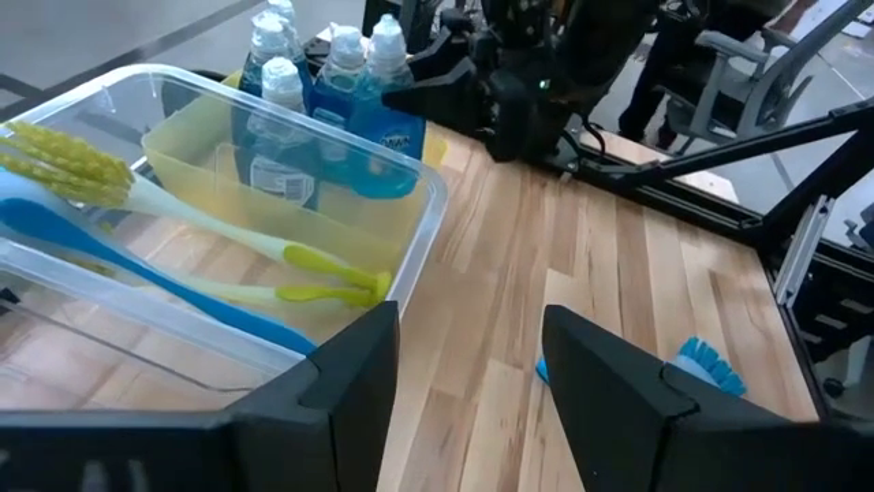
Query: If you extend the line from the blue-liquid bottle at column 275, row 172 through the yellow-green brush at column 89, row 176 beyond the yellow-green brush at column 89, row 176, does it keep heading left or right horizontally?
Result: left
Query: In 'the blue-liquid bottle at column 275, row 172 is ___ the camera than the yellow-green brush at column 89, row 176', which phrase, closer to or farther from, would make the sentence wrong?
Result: closer to
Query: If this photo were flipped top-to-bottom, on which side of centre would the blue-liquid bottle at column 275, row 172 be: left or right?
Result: left
